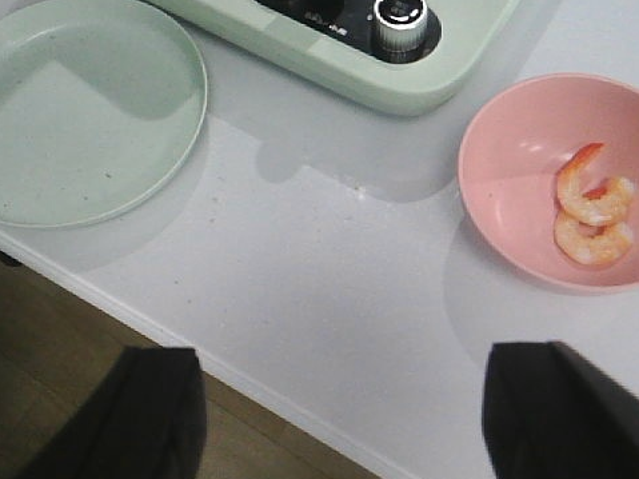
### Report the depth value at the spot at column 250, row 430. I need it in inches.
44.2

### how far away is the spot at column 499, row 102 from the camera in this shot
I need it in inches.
14.8

### Measure the spot at column 499, row 102 to the spot at column 250, row 430, straight line. I need it in inches.
34.5

### How far away from the viewer does the spot at column 363, row 218 sit? I need it in inches.
16.5

